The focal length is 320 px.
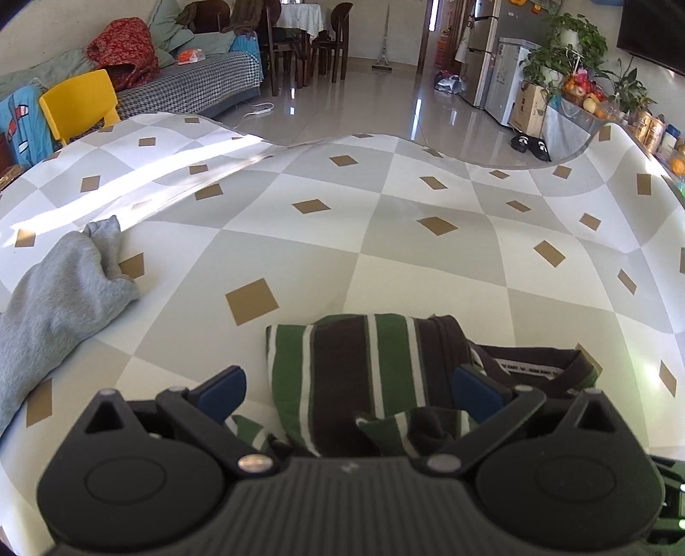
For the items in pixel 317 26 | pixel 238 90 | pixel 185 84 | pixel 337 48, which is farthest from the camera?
pixel 337 48

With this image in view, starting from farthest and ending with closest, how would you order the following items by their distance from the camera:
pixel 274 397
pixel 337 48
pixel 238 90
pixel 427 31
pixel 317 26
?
pixel 427 31 → pixel 337 48 → pixel 317 26 → pixel 238 90 → pixel 274 397

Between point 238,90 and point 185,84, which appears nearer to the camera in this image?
point 185,84

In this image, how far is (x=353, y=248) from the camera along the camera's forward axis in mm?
354

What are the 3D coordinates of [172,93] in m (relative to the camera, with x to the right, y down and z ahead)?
(-0.727, -0.828, 0.967)

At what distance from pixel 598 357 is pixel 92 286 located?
52.8cm

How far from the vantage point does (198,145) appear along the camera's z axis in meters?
0.659

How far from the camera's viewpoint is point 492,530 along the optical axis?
1.55 inches

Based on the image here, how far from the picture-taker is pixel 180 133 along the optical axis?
65.9 centimetres

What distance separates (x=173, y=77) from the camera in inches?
37.48

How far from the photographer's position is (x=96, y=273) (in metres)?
0.233

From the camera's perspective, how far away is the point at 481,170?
0.680 m

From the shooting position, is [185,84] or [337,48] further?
[337,48]

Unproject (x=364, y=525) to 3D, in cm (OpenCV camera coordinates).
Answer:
(0.3, 3.9, 4.4)

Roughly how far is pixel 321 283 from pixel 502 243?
9.80 inches

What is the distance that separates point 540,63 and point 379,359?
2.238 metres

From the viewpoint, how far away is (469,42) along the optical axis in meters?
2.239

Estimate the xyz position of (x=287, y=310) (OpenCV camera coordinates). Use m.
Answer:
(-0.056, 0.014, 0.289)

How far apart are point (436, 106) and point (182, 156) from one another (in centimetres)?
237.1

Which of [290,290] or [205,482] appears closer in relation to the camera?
[205,482]

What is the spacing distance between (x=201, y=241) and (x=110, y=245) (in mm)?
123

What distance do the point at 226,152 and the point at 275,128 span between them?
0.925 m

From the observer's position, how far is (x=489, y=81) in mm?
2087
